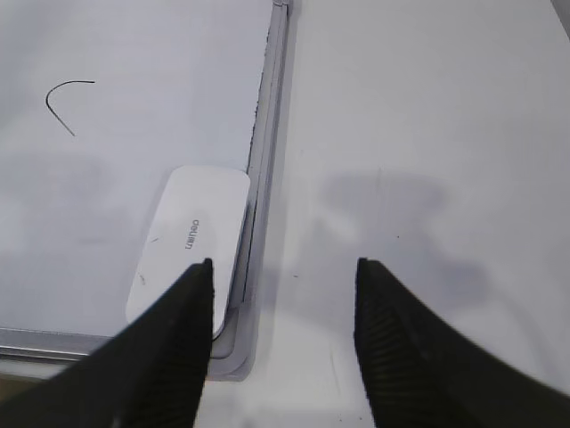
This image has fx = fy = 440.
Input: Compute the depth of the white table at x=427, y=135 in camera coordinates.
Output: ~40.8 cm
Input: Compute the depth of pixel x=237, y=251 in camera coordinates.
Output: ~29.3 cm
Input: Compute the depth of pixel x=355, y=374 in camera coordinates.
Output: ~29.0 cm
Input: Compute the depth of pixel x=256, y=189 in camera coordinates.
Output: ~35.9 cm
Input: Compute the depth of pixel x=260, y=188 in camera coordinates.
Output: ~36.0 cm
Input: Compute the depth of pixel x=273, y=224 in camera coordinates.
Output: ~35.1 cm
